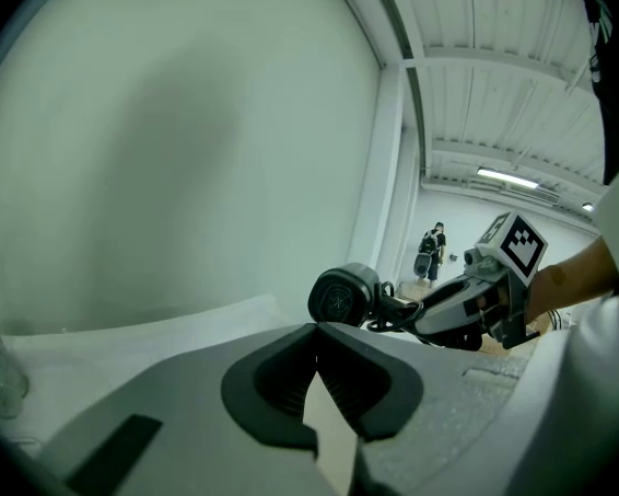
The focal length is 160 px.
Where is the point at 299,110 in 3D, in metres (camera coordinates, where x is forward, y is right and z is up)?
(0.486, -0.043, 0.495)

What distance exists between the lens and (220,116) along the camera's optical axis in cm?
30.9

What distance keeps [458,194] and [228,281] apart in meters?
4.590

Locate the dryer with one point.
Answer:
(343, 295)

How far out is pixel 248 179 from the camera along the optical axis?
42.9cm

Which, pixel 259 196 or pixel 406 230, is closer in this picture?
pixel 259 196

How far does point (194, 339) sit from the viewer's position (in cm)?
24.1

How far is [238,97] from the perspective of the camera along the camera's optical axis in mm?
321

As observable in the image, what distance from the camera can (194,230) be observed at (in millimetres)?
349

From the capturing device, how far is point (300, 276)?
2.474ft

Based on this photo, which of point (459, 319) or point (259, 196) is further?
point (259, 196)

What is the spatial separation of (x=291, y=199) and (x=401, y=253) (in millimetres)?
2549

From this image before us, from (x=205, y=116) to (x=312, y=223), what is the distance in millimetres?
547

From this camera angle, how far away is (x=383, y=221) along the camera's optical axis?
110.9cm

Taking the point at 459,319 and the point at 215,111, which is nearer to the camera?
the point at 459,319

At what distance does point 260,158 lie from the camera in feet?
1.440

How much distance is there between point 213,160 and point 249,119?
0.159m

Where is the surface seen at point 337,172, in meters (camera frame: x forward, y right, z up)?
(0.789, 0.141, 0.387)
